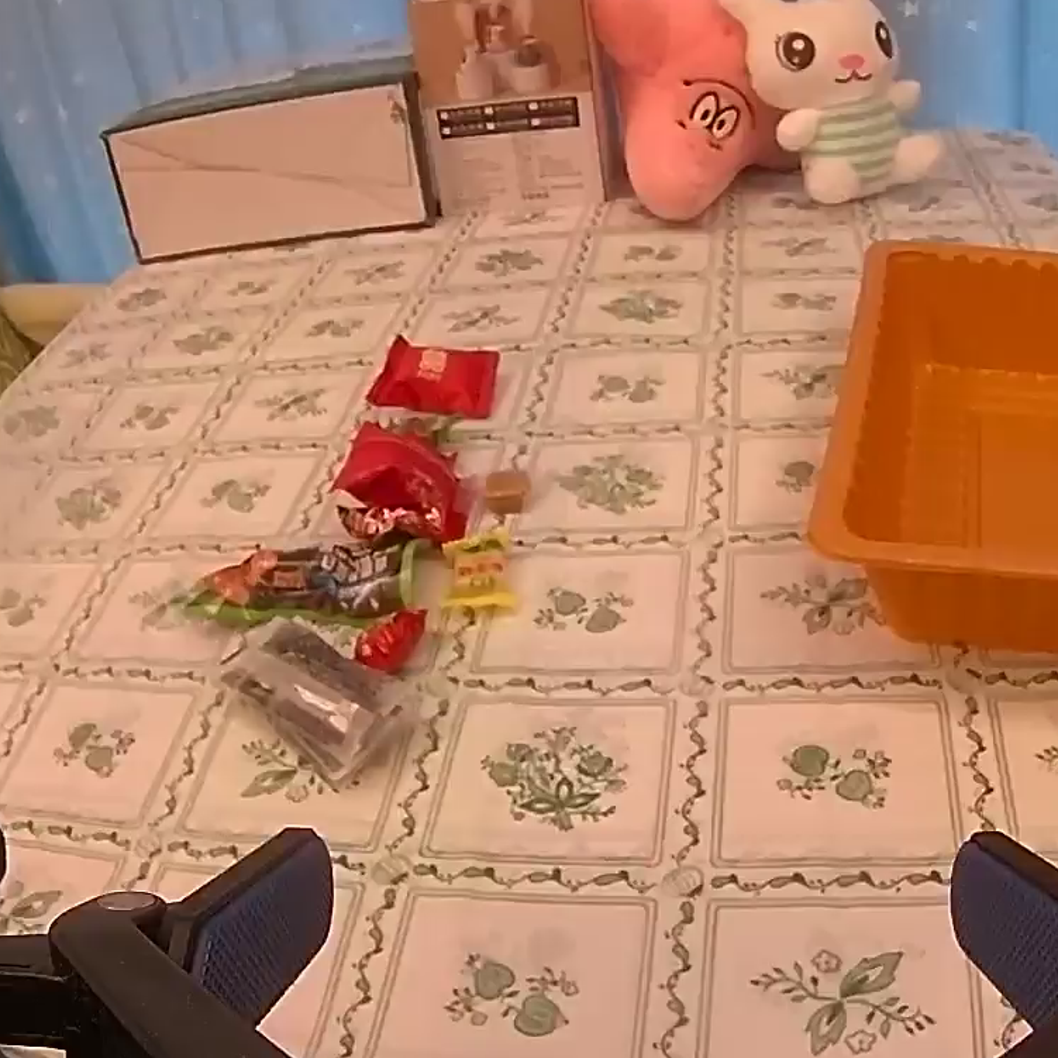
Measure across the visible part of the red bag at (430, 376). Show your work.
Real span: about 6.4 cm
Edges: (380, 369), (493, 386)
Apparent span = sqrt((493 - 380)^2 + (386 - 369)^2) = 114 px
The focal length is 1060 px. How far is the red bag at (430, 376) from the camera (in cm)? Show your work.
Distance = focal length * real span / apparent span = 1060 * 6.4 / 114 = 59.5 cm
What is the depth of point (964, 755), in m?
0.36
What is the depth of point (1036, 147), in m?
0.83
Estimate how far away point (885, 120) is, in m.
0.71
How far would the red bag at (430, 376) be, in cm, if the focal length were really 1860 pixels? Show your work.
Distance = focal length * real span / apparent span = 1860 * 6.4 / 114 = 104.4 cm
